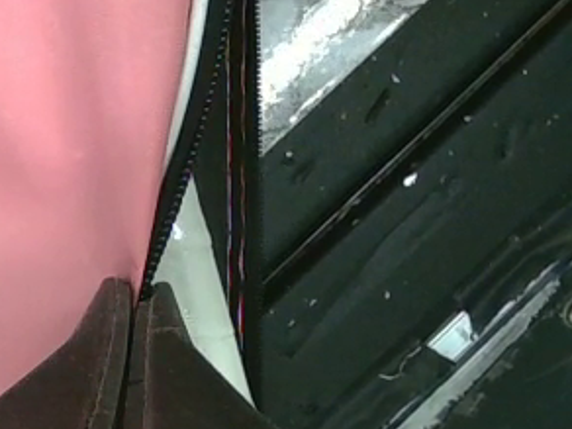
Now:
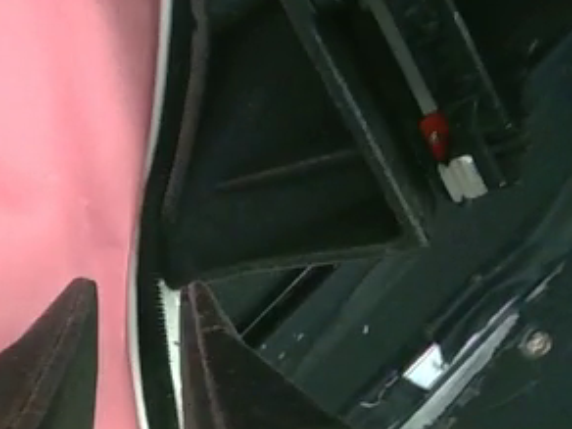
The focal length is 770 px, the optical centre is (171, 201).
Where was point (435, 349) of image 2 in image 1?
[464, 318]
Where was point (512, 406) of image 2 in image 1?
[548, 381]
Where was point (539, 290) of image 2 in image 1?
out of view
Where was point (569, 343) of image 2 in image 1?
out of view
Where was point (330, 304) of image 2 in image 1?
[347, 266]
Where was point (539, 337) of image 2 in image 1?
out of view
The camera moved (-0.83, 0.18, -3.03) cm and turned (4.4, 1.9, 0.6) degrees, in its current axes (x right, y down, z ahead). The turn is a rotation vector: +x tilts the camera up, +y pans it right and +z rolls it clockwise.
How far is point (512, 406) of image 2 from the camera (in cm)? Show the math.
Match in image 1: (548, 381)
Lens distortion: small
With the camera's turn undone = (548, 381) rotated by (-4.4, -1.9, -0.6) degrees = (526, 437)
Disparity in y = 437 - 406 = 31 px
Pixels from centre = 437 - 201 = 236 px
Depth = (focal length * move down - pixels from centre * move ahead) / disparity = (770 * 0.18 - 236 * (-3.03)) / 31 = (138.6 - (-715.08)) / 31 = 853.68 / 31 = 27.5 cm
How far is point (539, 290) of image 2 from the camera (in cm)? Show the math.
Match in image 1: out of view, so can't triangulate
Depth by eye: about 28.0 cm
